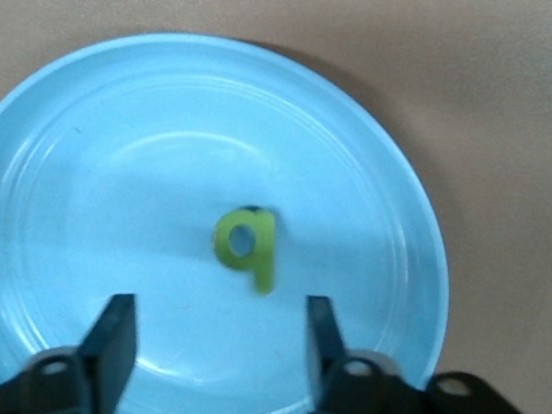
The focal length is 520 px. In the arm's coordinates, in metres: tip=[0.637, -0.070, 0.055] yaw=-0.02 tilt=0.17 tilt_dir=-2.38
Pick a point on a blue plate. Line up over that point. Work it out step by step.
Blue plate: pixel (96, 182)
Spot straight below the gripper: (240, 271)
Gap right in the picture ≈ -0.060 m
Gap up in the picture ≈ 0.037 m
Picture right, in the arm's axes = (cos(yaw), sin(yaw)) = (cos(-0.02), sin(-0.02)) = (1.000, -0.020)
Picture up, in the arm's axes = (-sin(yaw), cos(yaw)) = (0.020, 1.000)
Move = gap right × picture right + gap up × picture up = -0.060 × (1.000, -0.020) + 0.037 × (0.020, 1.000) = (-0.059, 0.038) m
Goal = tip + move = (0.637, -0.070) + (-0.059, 0.038) = (0.578, -0.032) m
Length of the move = √((-0.059)² + 0.038²) = 0.070 m
Already lined up (within 0.02 m)? 0.070 ≥ 0.02, so no
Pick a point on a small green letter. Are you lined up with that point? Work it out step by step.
Small green letter: pixel (254, 258)
Spot straight below the gripper: (240, 271)
Gap right in the picture ≈ 0.006 m
Gap up in the picture ≈ 0.007 m
Picture right, in the arm's axes = (cos(yaw), sin(yaw)) = (cos(-0.02), sin(-0.02)) = (1.000, -0.020)
Picture up, in the arm's axes = (-sin(yaw), cos(yaw)) = (0.020, 1.000)
Move = gap right × picture right + gap up × picture up = 0.006 × (1.000, -0.020) + 0.007 × (0.020, 1.000) = (0.006, 0.007) m
Goal = tip + move = (0.637, -0.070) + (0.006, 0.007) = (0.643, -0.063) m
Length of the move = √(0.006² + 0.007²) = 0.009 m
Lined up (within 0.02 m)? 0.009 < 0.02, so yes
